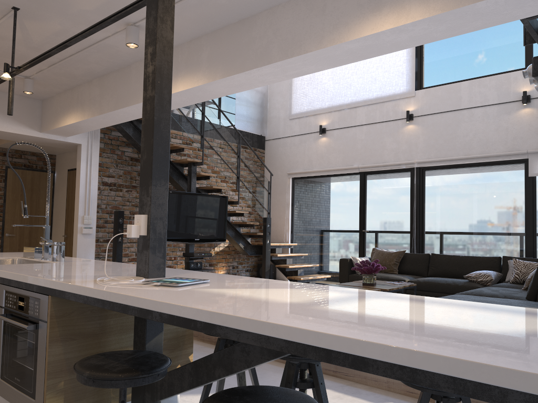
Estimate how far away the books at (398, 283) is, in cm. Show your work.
Edge pixels: (384, 282), (413, 282)
Real span ~ 34.6 cm
Span in the image = 413 - 384 = 29 px
Focal length ~ 470 px
Depth = focal length * real span / span in the image = 470 * 34.6 / 29 = 560.8 cm
